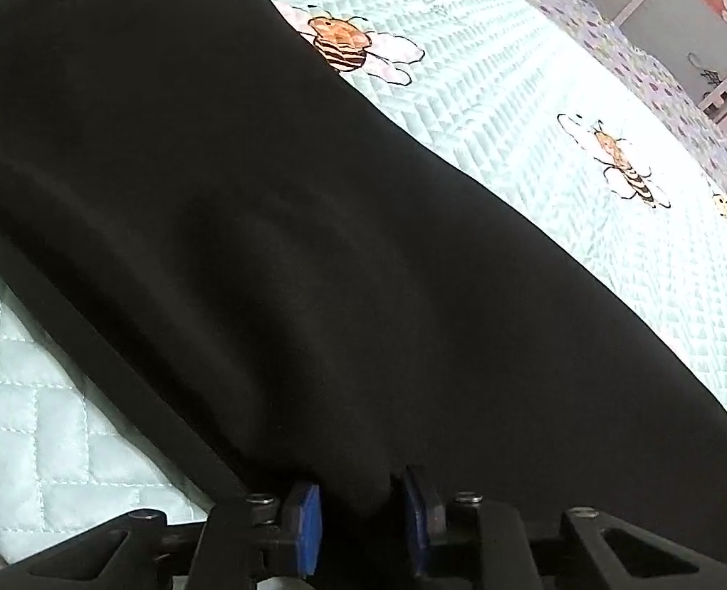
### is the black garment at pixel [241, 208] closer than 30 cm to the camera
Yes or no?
yes

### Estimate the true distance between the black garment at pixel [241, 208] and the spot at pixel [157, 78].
The segment joining the black garment at pixel [241, 208] and the spot at pixel [157, 78] has a length of 6.6 cm.

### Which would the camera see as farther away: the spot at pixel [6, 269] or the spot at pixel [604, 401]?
As for the spot at pixel [6, 269] and the spot at pixel [604, 401], the farther away is the spot at pixel [604, 401].

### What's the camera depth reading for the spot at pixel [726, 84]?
From where the picture was taken, the spot at pixel [726, 84] is about 182.3 cm away.

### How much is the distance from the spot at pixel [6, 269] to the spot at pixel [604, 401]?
Taking depth into account, the spot at pixel [6, 269] and the spot at pixel [604, 401] are 23.9 cm apart.

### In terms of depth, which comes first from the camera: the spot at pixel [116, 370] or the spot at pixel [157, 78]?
Comparing how far the spot at pixel [116, 370] and the spot at pixel [157, 78] are from the camera, the nearer is the spot at pixel [116, 370].

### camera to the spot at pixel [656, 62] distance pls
Along the camera's viewing axis, the spot at pixel [656, 62] is 124.9 cm out.

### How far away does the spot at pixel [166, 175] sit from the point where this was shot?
The camera is separated from the spot at pixel [166, 175] by 16.7 cm.

